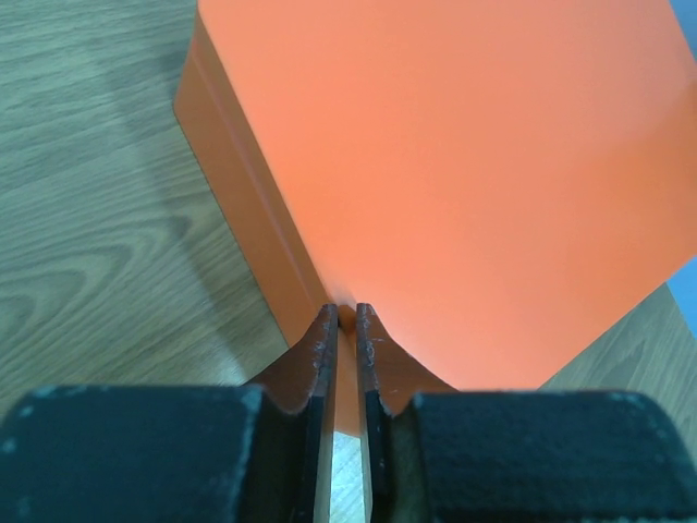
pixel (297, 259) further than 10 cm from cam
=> Yes
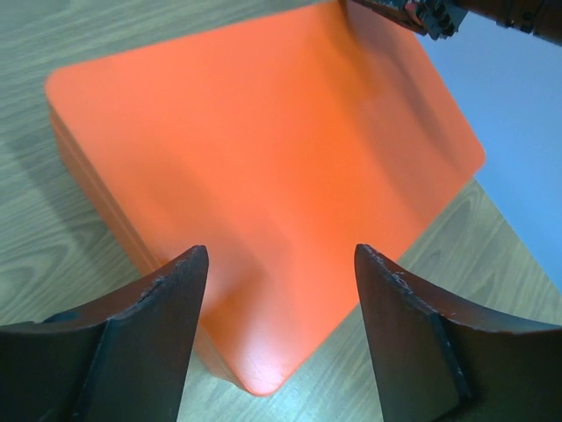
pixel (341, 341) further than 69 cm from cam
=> No
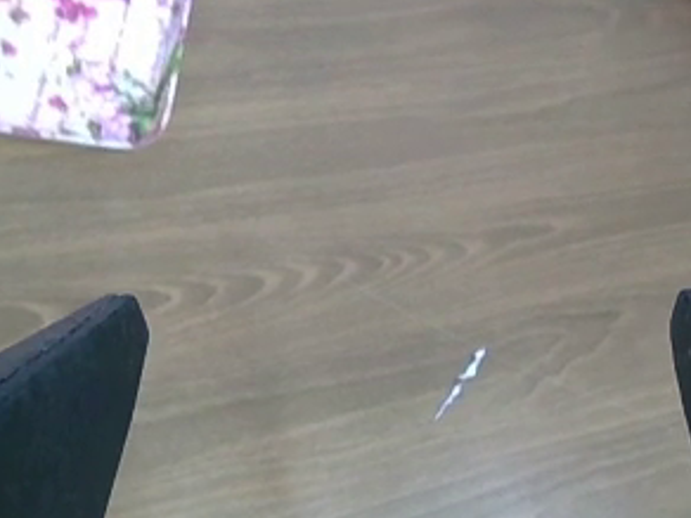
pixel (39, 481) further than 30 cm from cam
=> No
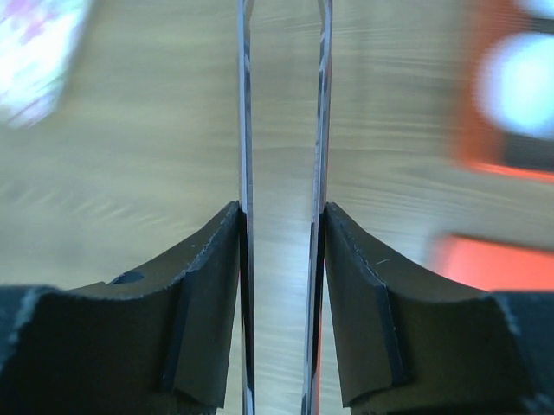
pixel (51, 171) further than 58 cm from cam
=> No
